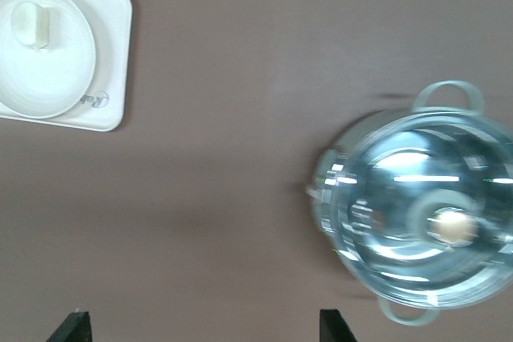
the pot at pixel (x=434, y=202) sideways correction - right by 9.4 in
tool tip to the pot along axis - 10.3 in
